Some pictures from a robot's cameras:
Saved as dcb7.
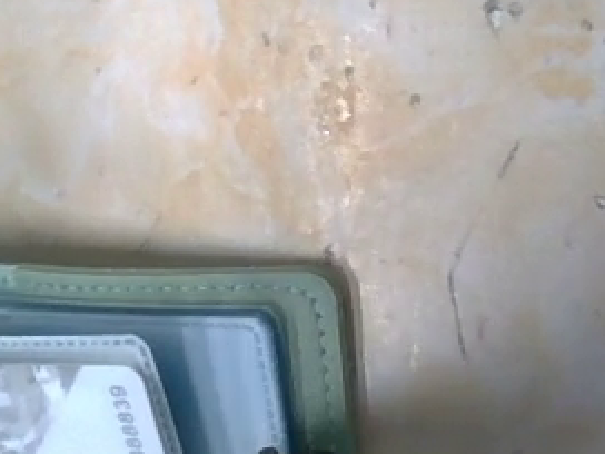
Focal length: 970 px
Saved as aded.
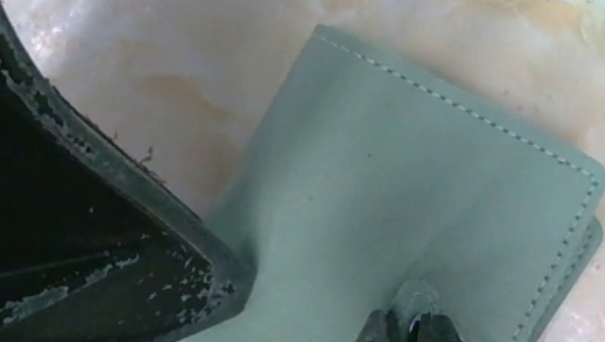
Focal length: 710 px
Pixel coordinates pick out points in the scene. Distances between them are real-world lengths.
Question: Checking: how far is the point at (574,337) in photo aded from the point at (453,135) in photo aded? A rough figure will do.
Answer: About 2 inches

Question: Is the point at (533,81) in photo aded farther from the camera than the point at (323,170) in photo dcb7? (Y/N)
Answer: Y

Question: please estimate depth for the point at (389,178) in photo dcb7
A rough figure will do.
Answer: About 5 inches

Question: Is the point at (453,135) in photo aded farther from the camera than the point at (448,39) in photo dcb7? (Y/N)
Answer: Y

